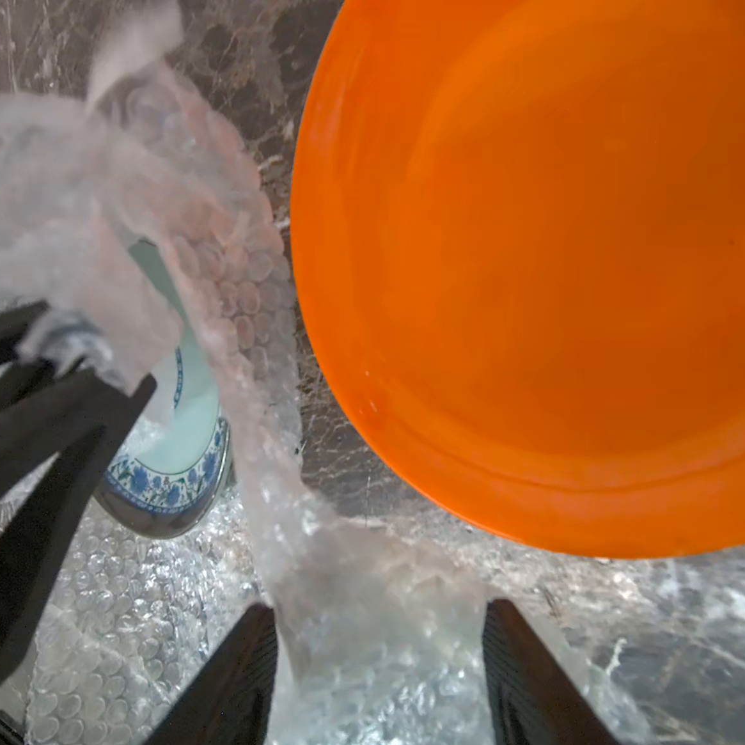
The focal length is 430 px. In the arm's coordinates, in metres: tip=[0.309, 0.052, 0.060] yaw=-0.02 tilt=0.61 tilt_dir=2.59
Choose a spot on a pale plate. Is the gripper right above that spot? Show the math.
Pale plate: pixel (191, 424)
Where the gripper would land: (464, 523)
Offset right in the image: about -0.130 m
Offset up in the image: about 0.013 m
Image right, in the arm's axes = (cos(yaw), sin(yaw)) = (cos(-0.02), sin(-0.02)) = (1.000, -0.020)
Image up, in the arm's axes = (-sin(yaw), cos(yaw)) = (0.020, 1.000)
Move = offset right * image right + offset up * image up = -0.130 * (1.000, -0.020) + 0.013 * (0.020, 1.000) = (-0.130, 0.016) m
Target = tip + move = (0.309, 0.052) + (-0.130, 0.016) = (0.179, 0.068) m
Length of the move = sqrt((-0.130)^2 + 0.016^2) = 0.131 m
Lined up (within 0.02 m)? 0.131 >= 0.02, so no
